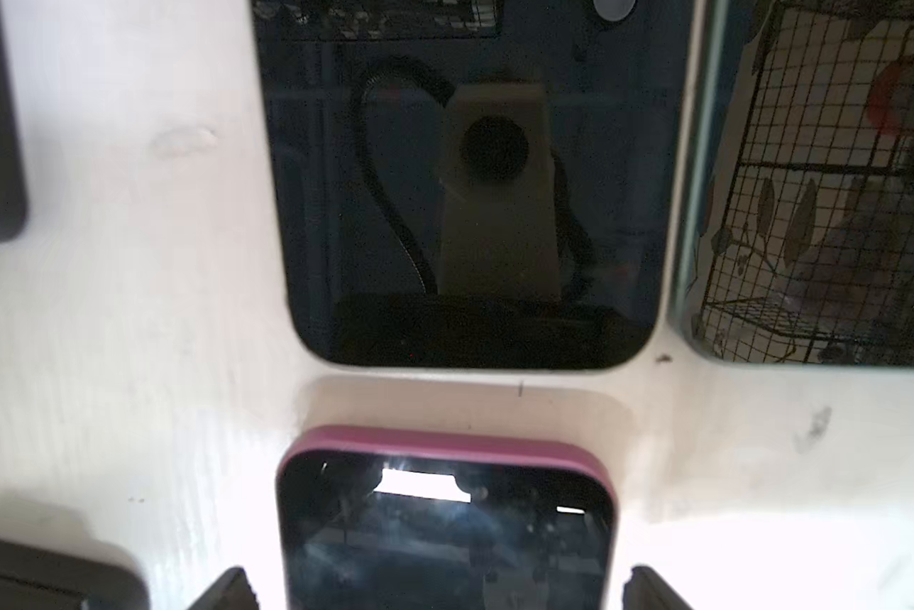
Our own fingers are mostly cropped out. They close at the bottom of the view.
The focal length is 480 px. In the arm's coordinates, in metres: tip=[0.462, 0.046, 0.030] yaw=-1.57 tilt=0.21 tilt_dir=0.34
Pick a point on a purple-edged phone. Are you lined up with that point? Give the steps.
Purple-edged phone: at (448, 536)
Spot straight below the gripper: (438, 557)
Error right in the image: about 0.002 m
Error up in the image: about 0.005 m
Image right, in the arm's axes = (cos(yaw), sin(yaw)) = (cos(-1.57), sin(-1.57)) = (0.001, -1.000)
Image up, in the arm's axes = (-sin(yaw), cos(yaw)) = (1.000, 0.001)
Move = error right * image right + error up * image up = 0.002 * (0.001, -1.000) + 0.005 * (1.000, 0.001) = (0.005, -0.002) m
Target = tip + move = (0.462, 0.046) + (0.005, -0.002) = (0.467, 0.044) m
Distance to move = sqrt(0.005^2 + (-0.002)^2) = 0.005 m
Lined up (within 0.02 m)? 0.005 < 0.02, so yes
